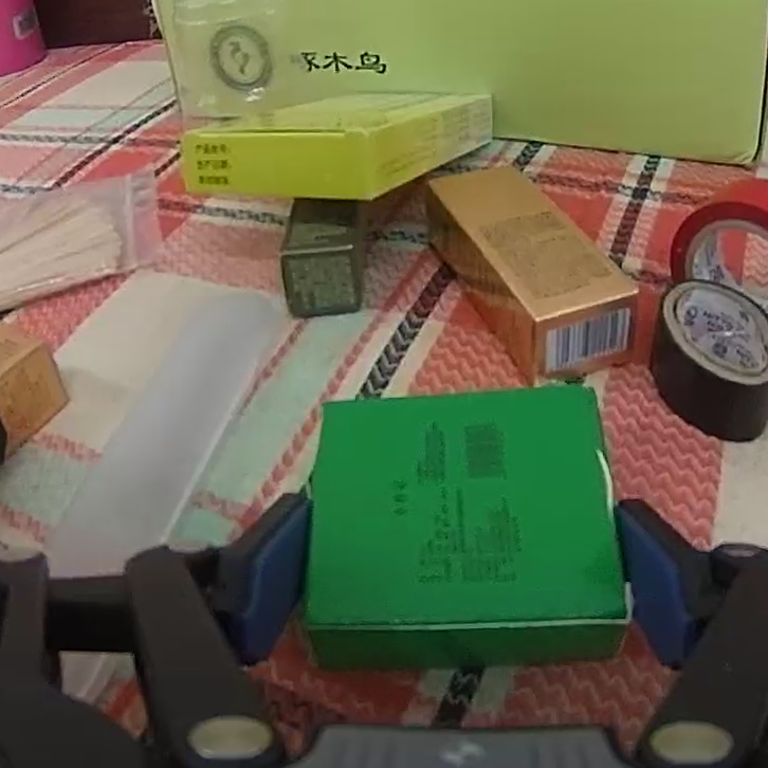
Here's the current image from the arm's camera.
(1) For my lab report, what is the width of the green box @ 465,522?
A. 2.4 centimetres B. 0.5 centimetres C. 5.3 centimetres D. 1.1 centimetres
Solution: C
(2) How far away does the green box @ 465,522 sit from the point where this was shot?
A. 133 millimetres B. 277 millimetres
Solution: A
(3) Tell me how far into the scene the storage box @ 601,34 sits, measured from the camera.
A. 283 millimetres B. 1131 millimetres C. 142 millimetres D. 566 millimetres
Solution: A
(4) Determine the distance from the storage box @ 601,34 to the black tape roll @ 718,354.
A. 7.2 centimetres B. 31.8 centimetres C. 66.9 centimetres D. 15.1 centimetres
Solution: D
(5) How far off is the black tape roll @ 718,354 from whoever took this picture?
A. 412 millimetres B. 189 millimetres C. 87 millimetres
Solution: B
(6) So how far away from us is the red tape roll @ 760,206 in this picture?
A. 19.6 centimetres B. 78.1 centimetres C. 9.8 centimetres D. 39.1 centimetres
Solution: A
